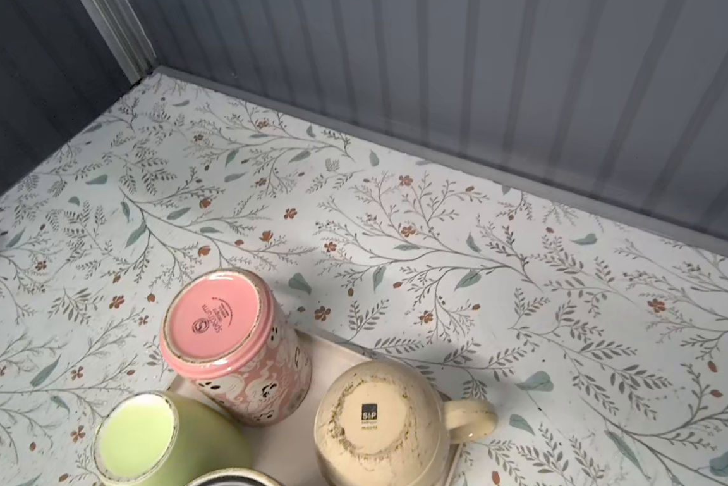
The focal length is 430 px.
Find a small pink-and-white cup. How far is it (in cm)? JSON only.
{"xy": [231, 342], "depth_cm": 29.3}
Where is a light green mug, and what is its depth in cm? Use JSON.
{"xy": [164, 440], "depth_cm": 27.9}
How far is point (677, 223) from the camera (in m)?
0.465
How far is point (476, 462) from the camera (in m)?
0.352
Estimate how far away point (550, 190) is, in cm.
49.3
